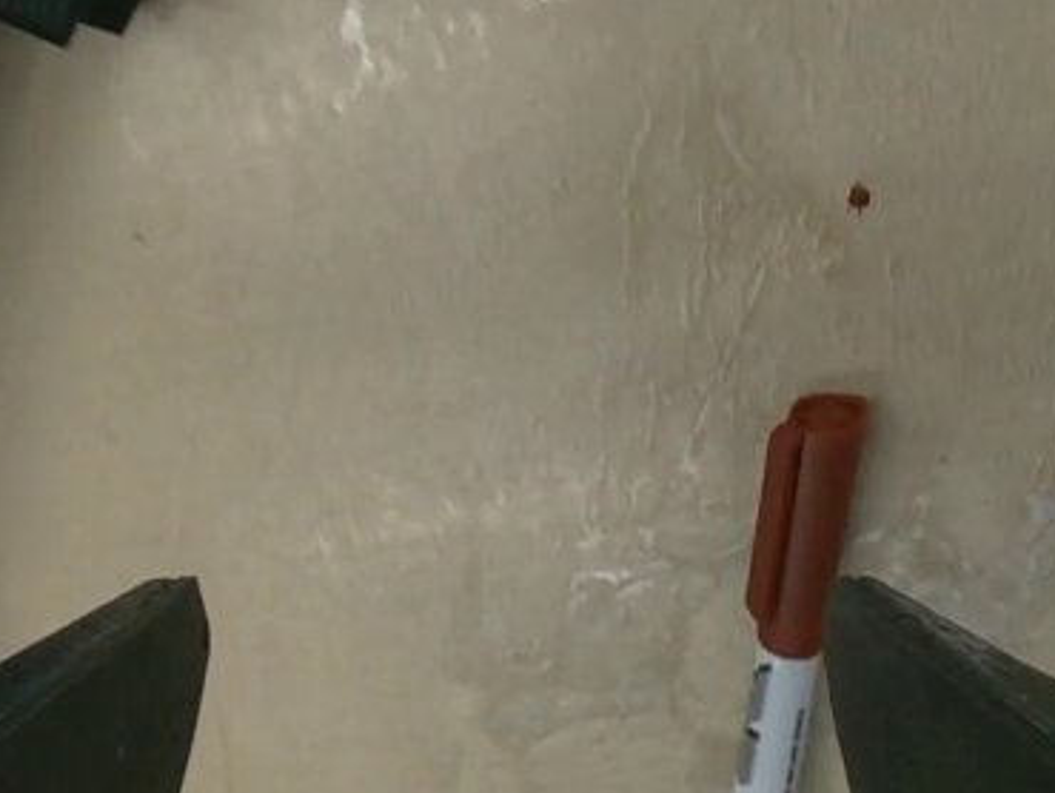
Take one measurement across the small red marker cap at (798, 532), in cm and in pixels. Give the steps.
True size: about 4.3 cm
Edge pixels: (773, 655), (827, 395)
Size in pixels = sqrt((827 - 773)^2 + (655 - 395)^2) = 266 px
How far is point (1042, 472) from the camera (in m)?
0.181
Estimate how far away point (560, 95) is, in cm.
18.6
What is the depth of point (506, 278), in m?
0.199
